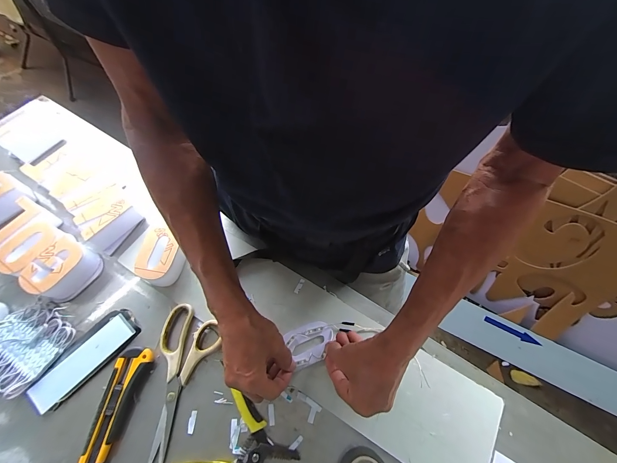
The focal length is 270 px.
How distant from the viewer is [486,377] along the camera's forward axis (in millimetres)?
399

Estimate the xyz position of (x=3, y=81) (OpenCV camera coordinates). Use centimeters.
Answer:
(-197.5, -96.8, 178.7)

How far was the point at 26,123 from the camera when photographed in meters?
0.55

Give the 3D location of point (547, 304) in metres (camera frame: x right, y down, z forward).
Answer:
(0.920, 0.281, 1.054)

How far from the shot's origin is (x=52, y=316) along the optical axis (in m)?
0.40

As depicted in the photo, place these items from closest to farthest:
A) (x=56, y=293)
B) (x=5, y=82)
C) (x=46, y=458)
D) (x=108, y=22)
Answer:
(x=108, y=22) → (x=46, y=458) → (x=56, y=293) → (x=5, y=82)

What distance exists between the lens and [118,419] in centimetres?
35.4

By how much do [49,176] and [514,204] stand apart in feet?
2.23

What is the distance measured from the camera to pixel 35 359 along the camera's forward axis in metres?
0.38

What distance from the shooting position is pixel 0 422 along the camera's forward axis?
36.8 cm

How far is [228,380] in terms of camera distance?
32.6 cm

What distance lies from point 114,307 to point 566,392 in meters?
1.55

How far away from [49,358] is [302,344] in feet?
1.14

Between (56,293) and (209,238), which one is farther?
(56,293)

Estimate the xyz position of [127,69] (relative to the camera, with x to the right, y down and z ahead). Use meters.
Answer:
(-0.160, -0.143, 0.243)

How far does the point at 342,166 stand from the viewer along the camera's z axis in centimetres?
25.6

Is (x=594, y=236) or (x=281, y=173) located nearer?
(x=281, y=173)

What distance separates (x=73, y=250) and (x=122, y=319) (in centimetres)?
12.8

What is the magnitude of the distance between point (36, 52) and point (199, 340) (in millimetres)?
2480

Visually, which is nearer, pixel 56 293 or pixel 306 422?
pixel 306 422

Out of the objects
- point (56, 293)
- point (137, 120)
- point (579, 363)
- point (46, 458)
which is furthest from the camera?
point (579, 363)

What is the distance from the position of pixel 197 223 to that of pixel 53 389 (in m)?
0.31

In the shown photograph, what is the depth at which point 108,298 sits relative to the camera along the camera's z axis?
1.408ft
